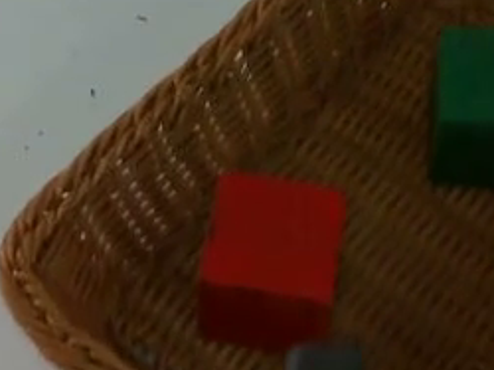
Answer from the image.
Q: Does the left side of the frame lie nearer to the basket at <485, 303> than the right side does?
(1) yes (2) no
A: 2
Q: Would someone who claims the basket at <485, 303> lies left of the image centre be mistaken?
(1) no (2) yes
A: 2
